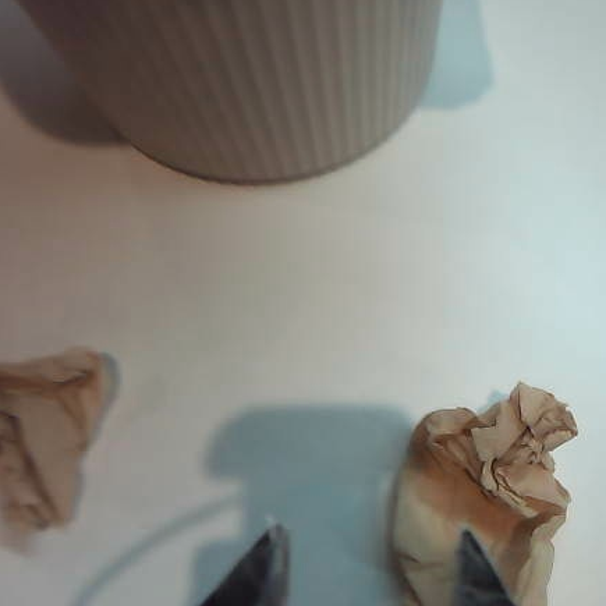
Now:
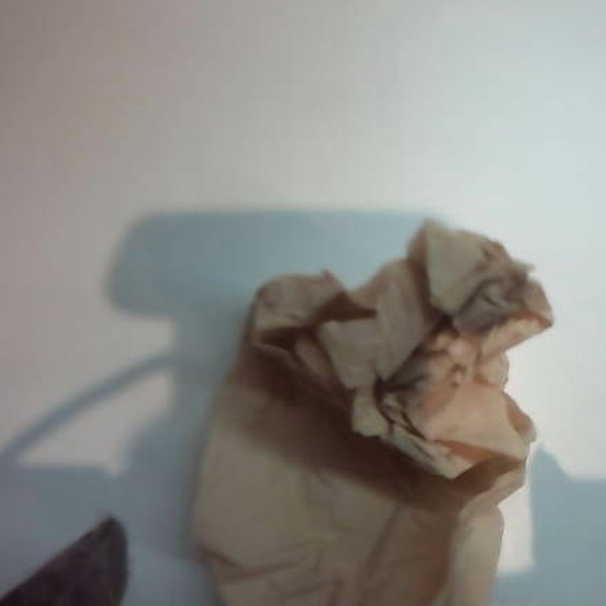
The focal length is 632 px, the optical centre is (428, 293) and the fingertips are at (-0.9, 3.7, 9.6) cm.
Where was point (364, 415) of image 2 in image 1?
[486, 477]
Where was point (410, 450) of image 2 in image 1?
[508, 500]
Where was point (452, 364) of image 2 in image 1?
[530, 451]
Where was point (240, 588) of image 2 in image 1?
[418, 575]
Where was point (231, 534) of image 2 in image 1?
[413, 544]
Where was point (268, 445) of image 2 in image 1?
[426, 501]
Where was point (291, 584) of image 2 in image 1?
[445, 573]
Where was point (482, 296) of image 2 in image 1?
[544, 417]
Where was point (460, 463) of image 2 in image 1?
[533, 509]
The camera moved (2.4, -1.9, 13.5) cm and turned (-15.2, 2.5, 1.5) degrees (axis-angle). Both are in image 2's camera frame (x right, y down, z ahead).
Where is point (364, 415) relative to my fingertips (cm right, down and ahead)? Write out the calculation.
Same point in image 1: (486, 477)
Lens distortion: small
With the camera's turn undone = (486, 477) rotated by (15.2, -2.5, -1.5) degrees = (459, 303)
Disparity in y = 303 - 415 = -112 px
Pixels from centre = 303 - 293 = 10 px
Depth = (focal length × move down - pixels from centre × move ahead) / disparity = (632 × (-1.9) - 10 × 13.5) / (-112) = (-1200.8 - 135) / (-112) = -1335.8 / (-112) = 11.9 cm
Right of the camera = (x - centre x) × depth / focal length = (364 - 428) × 11.9 / 632 = -1.2 cm
Down from the camera = (y - centre y) × depth / focal length = (415 - 293) × 11.9 / 632 = 2.3 cm
From the fingertips = (right, down, depth) - fingertips = (-1.2, 2.3, 11.9) - (-0.9, 3.7, 9.6) = (-0.3, -1.4, 2.3) cm
Between the fingers? no
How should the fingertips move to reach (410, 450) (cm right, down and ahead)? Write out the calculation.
Same point in image 1: (508, 500)
Lens distortion: small
With the camera's turn undone = (508, 500) rotated by (15.2, -2.5, -1.5) degrees = (480, 323)
Disparity in y = 323 - 450 = -127 px
Pixels from centre = 323 - 293 = 30 px
Depth = (focal length × move down - pixels from centre × move ahead) / disparity = (632 × (-1.9) - 30 × 13.5) / (-127) = (-1200.8 - 405) / (-127) = -1605.8 / (-127) = 12.6 cm
Right of the camera = (x - centre x) × depth / focal length = (410 - 428) × 12.6 / 632 = -0.4 cm
Down from the camera = (y - centre y) × depth / focal length = (450 - 293) × 12.6 / 632 = 3.1 cm
From the fingertips = (right, down, depth) - fingertips = (-0.4, 3.1, 12.6) - (-0.9, 3.7, 9.6) = (0.5, -0.6, 3.0) cm
Between the fingers? no
